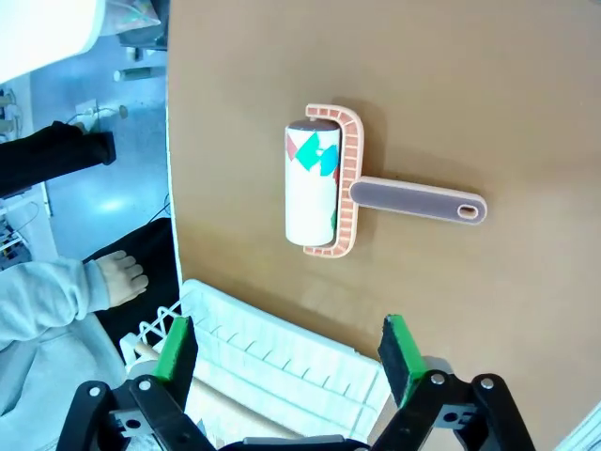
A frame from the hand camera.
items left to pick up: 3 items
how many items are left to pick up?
3 items
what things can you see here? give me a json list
["lint roller", "white plastic basket", "table", "person's hand", "gripper jaws"]
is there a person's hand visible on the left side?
yes, there is
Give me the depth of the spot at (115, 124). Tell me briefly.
Along the camera's viewing axis, the spot at (115, 124) is 134.7 centimeters out.
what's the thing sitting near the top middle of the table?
it's a lint roller with a pink frame and a grey handle.
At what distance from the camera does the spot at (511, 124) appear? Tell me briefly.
Seen from the camera, the spot at (511, 124) lies at a depth of 22.4 centimeters.
